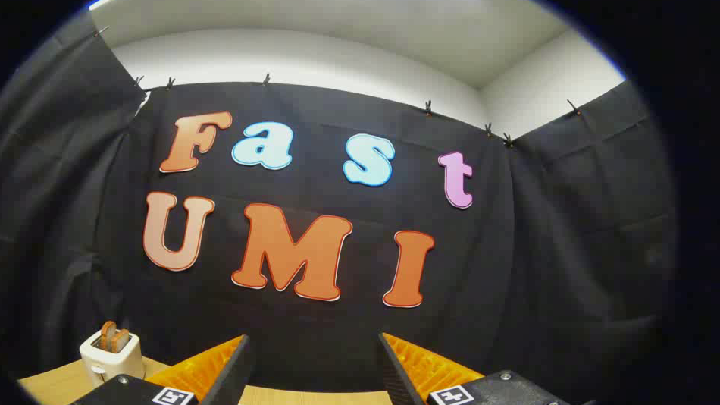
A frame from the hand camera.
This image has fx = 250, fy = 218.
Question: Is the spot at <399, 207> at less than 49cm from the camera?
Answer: no

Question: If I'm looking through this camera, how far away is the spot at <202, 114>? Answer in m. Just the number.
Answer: 0.947

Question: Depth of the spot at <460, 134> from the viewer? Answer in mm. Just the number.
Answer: 1230

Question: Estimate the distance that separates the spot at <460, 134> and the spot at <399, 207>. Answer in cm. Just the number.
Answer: 65.5

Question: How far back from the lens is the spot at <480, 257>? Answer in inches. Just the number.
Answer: 39.3

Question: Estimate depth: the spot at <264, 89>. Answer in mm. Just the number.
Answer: 1064

